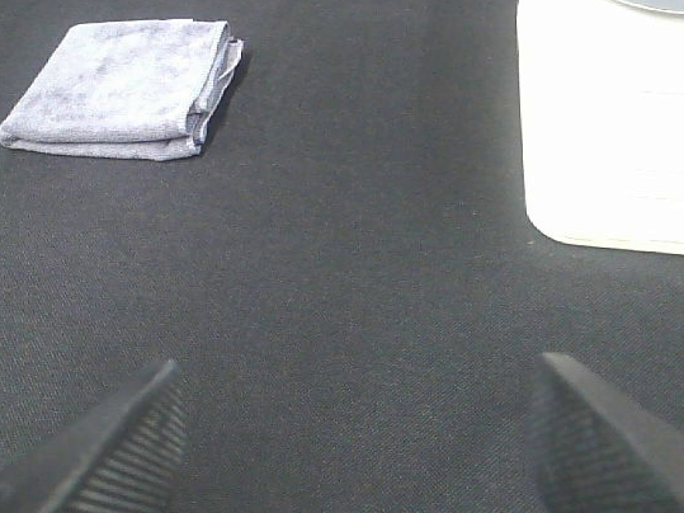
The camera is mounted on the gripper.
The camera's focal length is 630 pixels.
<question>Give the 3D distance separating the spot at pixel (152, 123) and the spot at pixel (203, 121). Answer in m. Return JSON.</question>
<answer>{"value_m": 0.041}</answer>
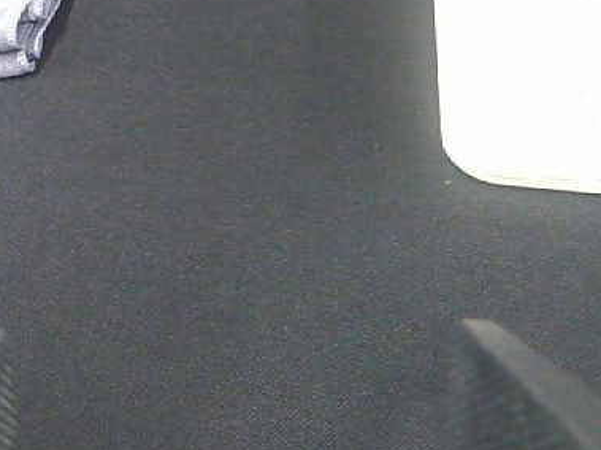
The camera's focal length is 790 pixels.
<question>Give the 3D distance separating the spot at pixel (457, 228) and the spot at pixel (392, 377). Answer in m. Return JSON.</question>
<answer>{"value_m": 0.098}</answer>
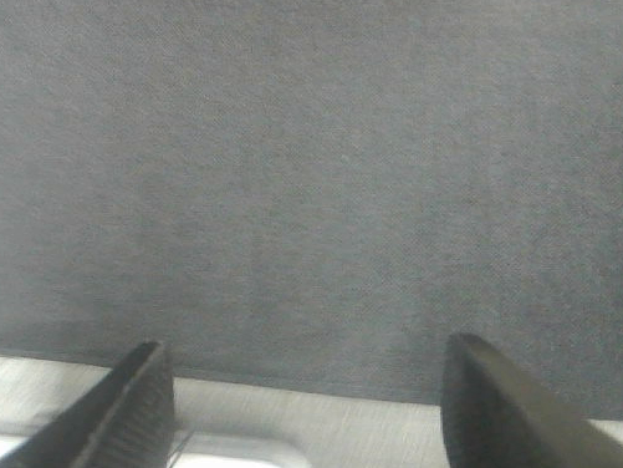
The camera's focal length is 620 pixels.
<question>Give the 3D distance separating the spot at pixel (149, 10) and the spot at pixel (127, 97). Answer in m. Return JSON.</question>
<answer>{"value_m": 0.058}</answer>
